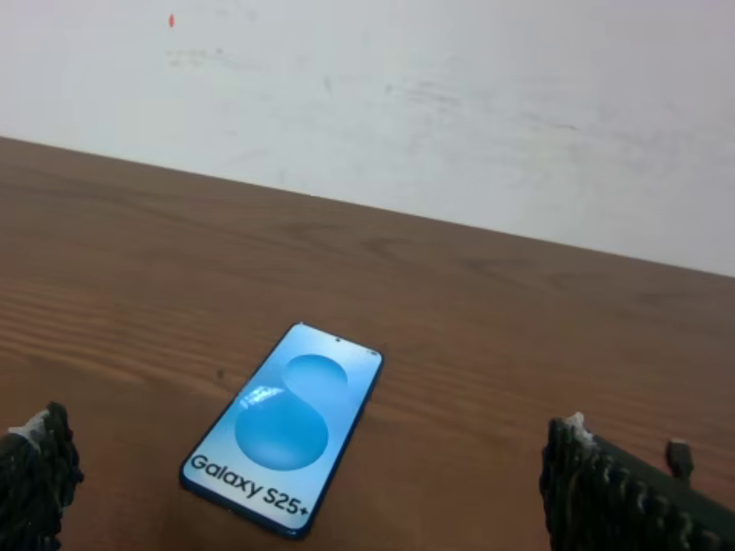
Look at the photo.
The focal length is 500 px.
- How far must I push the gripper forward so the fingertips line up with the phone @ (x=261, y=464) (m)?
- roughly 0.125 m
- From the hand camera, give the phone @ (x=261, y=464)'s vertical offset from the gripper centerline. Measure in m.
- down: 0.137 m
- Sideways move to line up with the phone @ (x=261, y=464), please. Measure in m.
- left: 0.029 m
